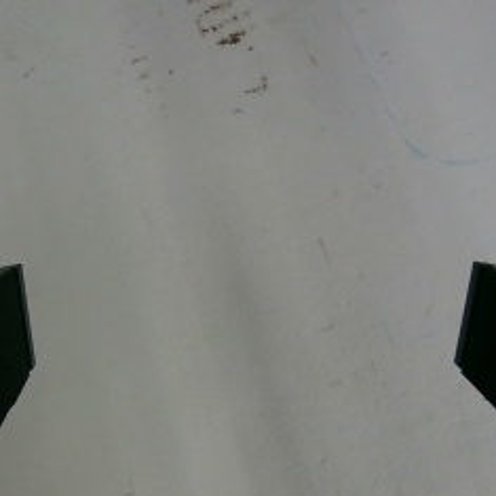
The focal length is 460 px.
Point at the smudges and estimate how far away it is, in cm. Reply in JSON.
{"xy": [220, 26], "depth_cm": 26.3}
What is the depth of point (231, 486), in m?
0.223
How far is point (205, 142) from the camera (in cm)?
25.3
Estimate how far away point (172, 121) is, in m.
0.256
